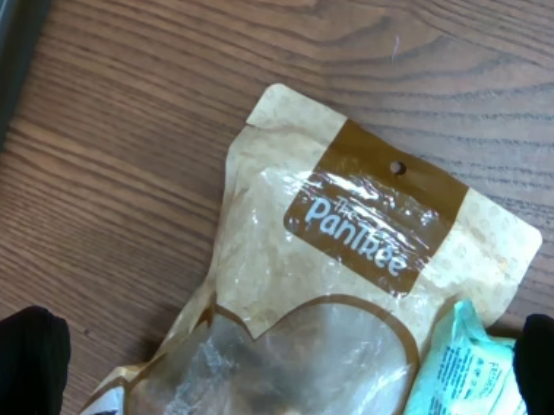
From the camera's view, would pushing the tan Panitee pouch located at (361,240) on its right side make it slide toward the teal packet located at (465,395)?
no
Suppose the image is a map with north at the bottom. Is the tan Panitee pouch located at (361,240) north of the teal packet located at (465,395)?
no
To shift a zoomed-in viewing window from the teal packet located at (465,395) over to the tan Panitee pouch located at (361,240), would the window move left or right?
left
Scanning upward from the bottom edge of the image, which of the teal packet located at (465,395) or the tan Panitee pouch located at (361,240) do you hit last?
the tan Panitee pouch
